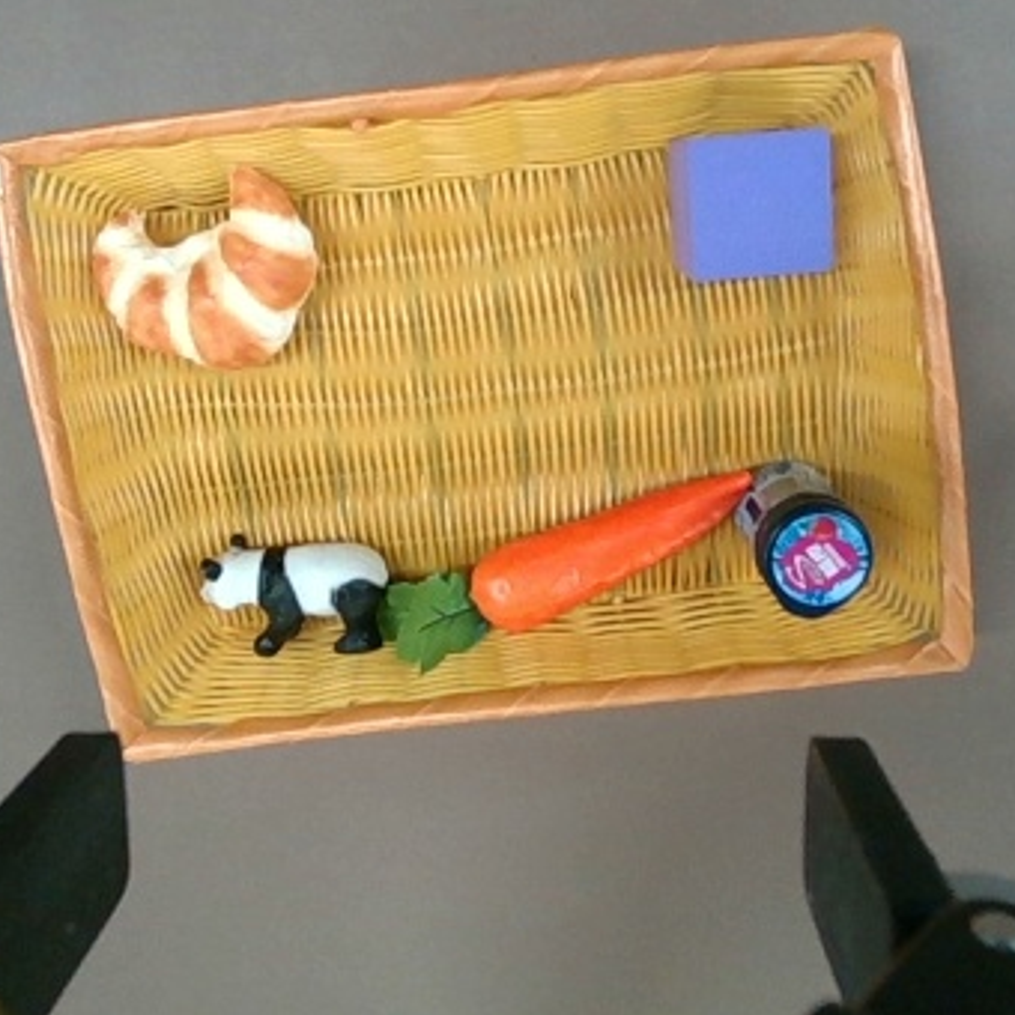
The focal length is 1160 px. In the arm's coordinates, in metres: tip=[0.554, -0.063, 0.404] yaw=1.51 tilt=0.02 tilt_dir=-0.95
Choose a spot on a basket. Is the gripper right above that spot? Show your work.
Basket: at (506, 368)
Spot straight below the gripper: (528, 415)
Gap right in the picture ~ -0.010 m
Gap up in the picture ~ 0.023 m
Picture right, in the arm's axes = (cos(yaw), sin(yaw)) = (cos(1.51), sin(1.51)) = (0.061, 0.998)
Picture up, in the arm's axes = (-sin(yaw), cos(yaw)) = (-0.998, 0.061)
Move = gap right * picture right + gap up * picture up = -0.010 * (0.061, 0.998) + 0.023 * (-0.998, 0.061) = (-0.024, -0.009) m
Goal = tip + move = (0.554, -0.063) + (-0.024, -0.009) = (0.530, -0.072) m
Length of the move = sqrt((-0.024)**2 + (-0.009)**2) = 0.026 m
Lined up (within 0.02 m)? 0.026 >= 0.02, so no
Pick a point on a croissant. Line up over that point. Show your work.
Croissant: at (213, 297)
Spot straight below the gripper: (528, 415)
Gap right in the picture ~ -0.137 m
Gap up in the picture ~ 0.062 m
Picture right, in the arm's axes = (cos(yaw), sin(yaw)) = (cos(1.51), sin(1.51)) = (0.061, 0.998)
Picture up, in the arm's axes = (-sin(yaw), cos(yaw)) = (-0.998, 0.061)
Move = gap right * picture right + gap up * picture up = -0.137 * (0.061, 0.998) + 0.062 * (-0.998, 0.061) = (-0.070, -0.133) m
Goal = tip + move = (0.554, -0.063) + (-0.070, -0.133) = (0.484, -0.196) m
Length of the move = sqrt((-0.070)**2 + (-0.133)**2) = 0.150 m
Lined up before the move (within 0.02 m)? 0.150 >= 0.02, so no
